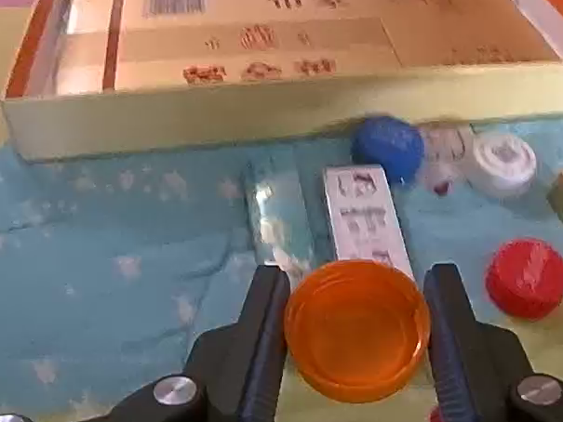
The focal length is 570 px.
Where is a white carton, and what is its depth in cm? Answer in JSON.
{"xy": [366, 219], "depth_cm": 20.7}
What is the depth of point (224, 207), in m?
0.215
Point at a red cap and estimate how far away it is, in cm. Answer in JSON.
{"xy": [526, 277], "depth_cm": 19.1}
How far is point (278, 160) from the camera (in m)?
0.224
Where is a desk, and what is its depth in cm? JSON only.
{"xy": [12, 275], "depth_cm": 17.3}
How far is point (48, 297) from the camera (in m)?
0.170
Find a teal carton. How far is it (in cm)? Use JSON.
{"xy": [277, 217], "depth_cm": 20.2}
